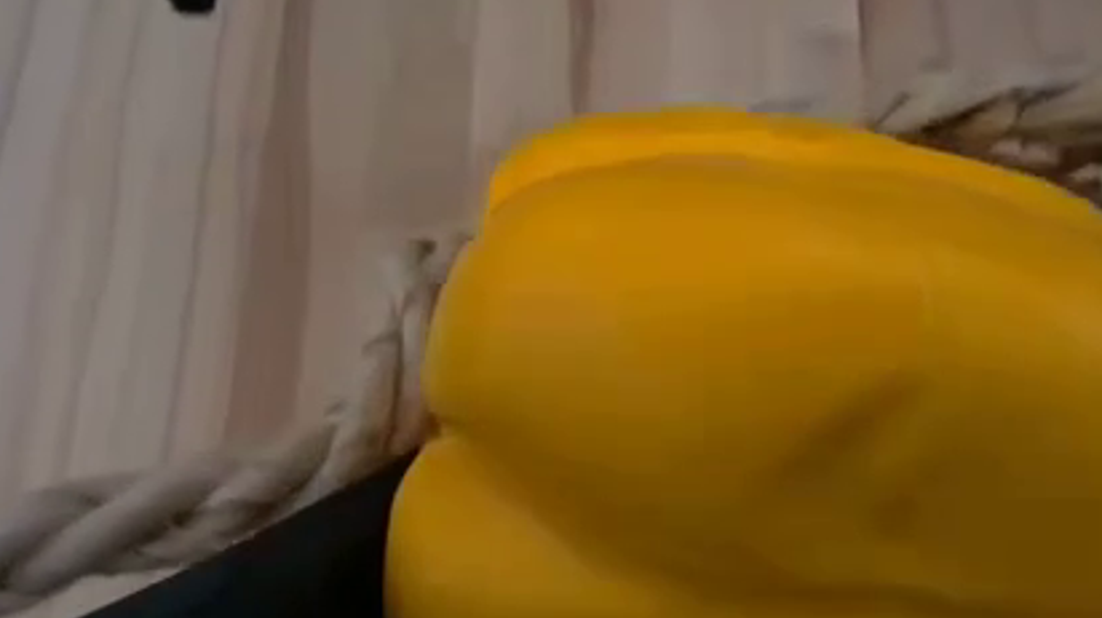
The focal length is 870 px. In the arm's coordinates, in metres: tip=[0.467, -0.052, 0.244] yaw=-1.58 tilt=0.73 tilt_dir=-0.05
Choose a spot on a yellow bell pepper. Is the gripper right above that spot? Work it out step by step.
Yellow bell pepper: pixel (835, 488)
Where the gripper would land: (747, 496)
Gap right in the image ≈ 0.001 m
Gap up in the image ≈ -0.009 m
Image right, in the arm's axes = (cos(yaw), sin(yaw)) = (cos(-1.58), sin(-1.58)) = (-0.009, -1.000)
Image up, in the arm's axes = (-sin(yaw), cos(yaw)) = (1.000, -0.009)
Move = gap right * image right + gap up * image up = 0.001 * (-0.009, -1.000) + (-0.009) * (1.000, -0.009) = (-0.009, -0.001) m
New position = tip + move = (0.467, -0.052) + (-0.009, -0.001) = (0.458, -0.053) m
Distance to move = sqrt((-0.009)^2 + (-0.001)^2) = 0.009 m
Lined up (within 0.02 m)? 0.009 < 0.02, so yes
